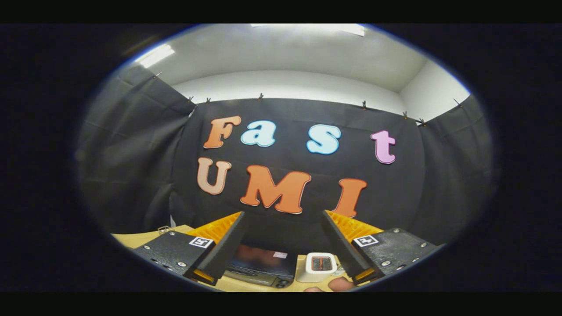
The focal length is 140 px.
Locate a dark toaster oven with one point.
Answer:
[260, 265]

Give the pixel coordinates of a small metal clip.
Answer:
(164, 229)

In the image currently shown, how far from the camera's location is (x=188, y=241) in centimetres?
6.6

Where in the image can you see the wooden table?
(140, 239)

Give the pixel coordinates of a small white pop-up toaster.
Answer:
(317, 267)

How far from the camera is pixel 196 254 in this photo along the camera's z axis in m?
0.055
